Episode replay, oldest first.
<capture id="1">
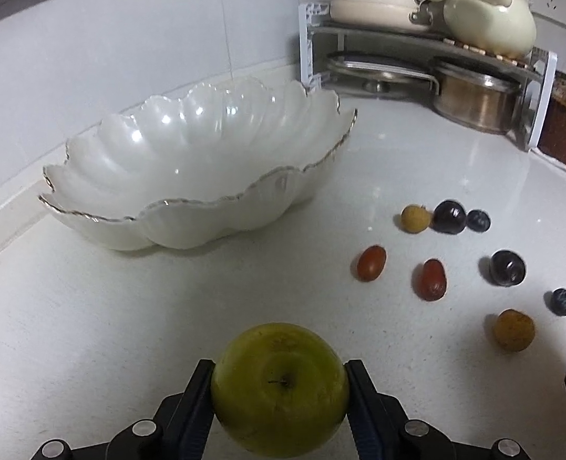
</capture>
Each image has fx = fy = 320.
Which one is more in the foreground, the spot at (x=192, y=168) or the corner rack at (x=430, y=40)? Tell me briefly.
The spot at (x=192, y=168) is the nearer one.
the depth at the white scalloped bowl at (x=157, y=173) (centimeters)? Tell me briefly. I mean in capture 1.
The depth is 33.1 cm.
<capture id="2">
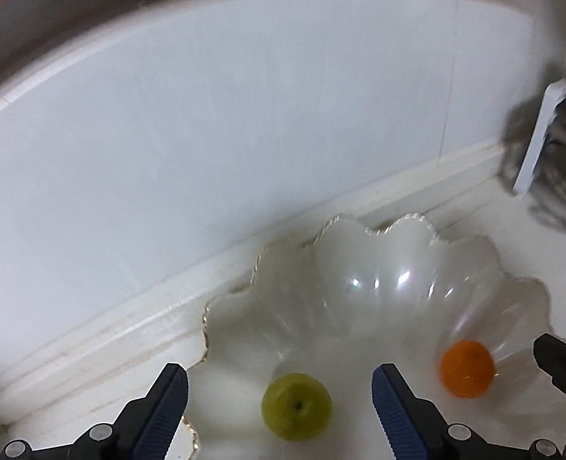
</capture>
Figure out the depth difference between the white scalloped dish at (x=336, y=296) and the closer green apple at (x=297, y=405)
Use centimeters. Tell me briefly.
My estimate is 7.9 cm.
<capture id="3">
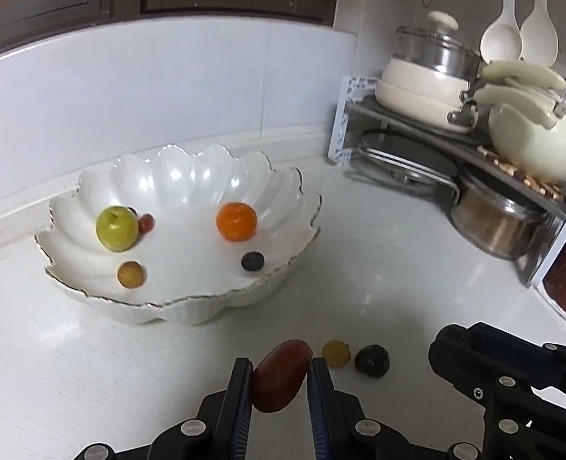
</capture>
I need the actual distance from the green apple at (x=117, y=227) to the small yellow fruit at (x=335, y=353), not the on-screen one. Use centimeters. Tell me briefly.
I'd say 24.3 cm.
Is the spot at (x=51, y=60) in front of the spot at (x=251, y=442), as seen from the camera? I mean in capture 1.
No.
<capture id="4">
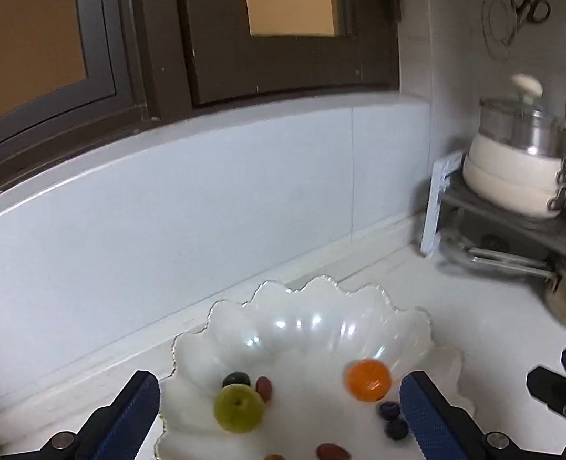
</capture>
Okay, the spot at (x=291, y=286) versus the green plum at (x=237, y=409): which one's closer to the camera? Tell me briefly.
That's the green plum at (x=237, y=409).
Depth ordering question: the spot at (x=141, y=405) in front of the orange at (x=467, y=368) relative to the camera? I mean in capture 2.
Yes.
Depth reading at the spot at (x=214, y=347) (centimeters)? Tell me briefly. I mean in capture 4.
I'd estimate 32.0 cm.
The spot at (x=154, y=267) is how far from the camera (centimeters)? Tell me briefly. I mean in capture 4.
Estimated at 31.3 cm.
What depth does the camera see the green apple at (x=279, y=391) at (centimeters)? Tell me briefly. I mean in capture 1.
Somewhere near 8.4 cm.
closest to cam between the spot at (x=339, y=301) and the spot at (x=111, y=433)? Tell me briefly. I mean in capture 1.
The spot at (x=111, y=433) is closer to the camera.
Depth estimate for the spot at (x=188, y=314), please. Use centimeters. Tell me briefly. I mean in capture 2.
I'd say 26.8 cm.
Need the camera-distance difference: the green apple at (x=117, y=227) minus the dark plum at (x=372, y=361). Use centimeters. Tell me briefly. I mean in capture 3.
The green apple at (x=117, y=227) is farther by 7.2 cm.
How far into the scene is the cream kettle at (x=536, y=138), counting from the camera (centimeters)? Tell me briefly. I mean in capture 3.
Close to 31.6 cm.
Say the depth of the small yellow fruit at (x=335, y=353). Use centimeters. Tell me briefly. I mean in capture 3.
Around 23.9 cm.
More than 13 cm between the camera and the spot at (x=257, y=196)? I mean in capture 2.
Yes.
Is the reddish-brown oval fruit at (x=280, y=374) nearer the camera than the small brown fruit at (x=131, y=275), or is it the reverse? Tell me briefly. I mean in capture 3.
The reddish-brown oval fruit is the nearer one.
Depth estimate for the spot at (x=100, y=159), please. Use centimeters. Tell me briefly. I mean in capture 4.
26.0 cm.
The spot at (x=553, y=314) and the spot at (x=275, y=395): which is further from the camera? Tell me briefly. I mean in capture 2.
The more distant is the spot at (x=553, y=314).
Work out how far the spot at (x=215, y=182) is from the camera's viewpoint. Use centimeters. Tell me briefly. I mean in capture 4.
Maybe 32.0 cm.
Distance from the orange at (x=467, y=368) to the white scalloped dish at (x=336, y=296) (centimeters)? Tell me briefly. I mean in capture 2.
~12.1 cm
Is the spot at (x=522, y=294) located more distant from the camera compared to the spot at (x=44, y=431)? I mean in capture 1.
Yes.
